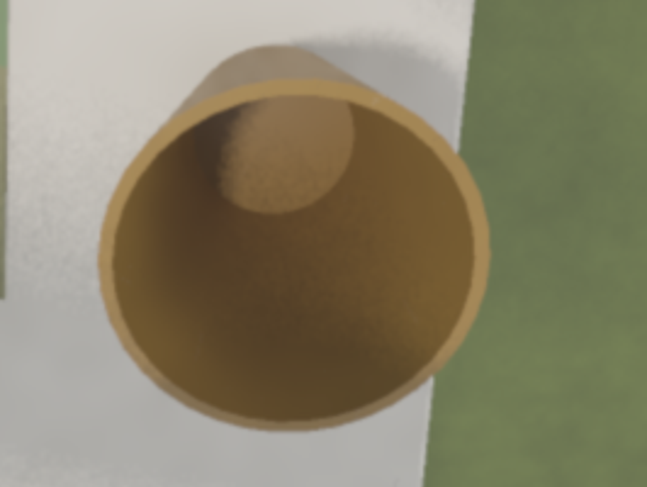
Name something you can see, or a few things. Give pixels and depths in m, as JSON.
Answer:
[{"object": "cup", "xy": [293, 247], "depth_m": 0.245}]

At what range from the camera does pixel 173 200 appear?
0.220m

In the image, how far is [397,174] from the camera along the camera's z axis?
0.215 meters

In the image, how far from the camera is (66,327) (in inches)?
10.97

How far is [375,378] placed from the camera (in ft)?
0.611

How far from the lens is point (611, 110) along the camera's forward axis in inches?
36.70

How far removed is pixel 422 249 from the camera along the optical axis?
0.647 feet
